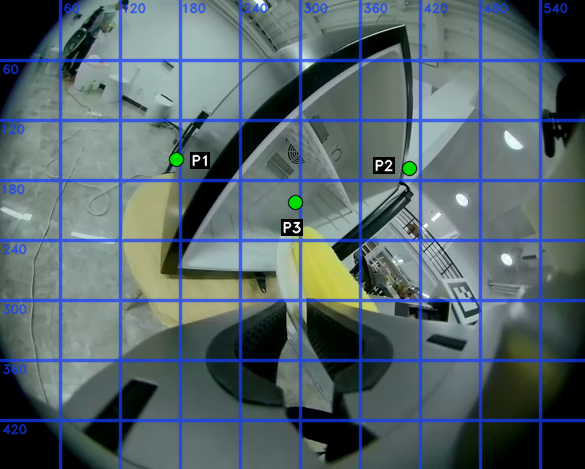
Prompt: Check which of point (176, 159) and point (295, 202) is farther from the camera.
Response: point (176, 159)

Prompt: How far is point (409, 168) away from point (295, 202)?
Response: ~55.3 cm

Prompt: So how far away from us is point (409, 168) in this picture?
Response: ~48.1 cm

